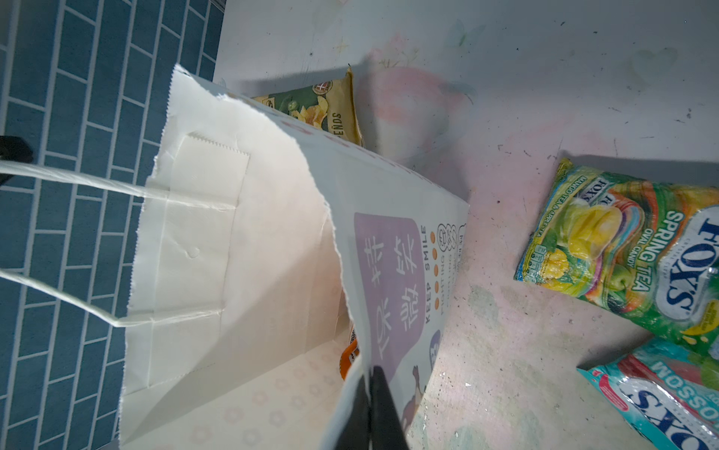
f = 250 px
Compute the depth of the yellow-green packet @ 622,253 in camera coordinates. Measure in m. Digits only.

0.233

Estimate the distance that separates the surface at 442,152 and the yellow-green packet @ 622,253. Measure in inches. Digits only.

8.2

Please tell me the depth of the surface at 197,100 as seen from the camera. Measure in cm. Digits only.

13.2

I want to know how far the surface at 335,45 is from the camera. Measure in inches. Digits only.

16.7

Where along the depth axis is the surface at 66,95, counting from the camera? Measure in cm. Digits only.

42.9

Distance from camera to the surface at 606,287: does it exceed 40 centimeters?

no

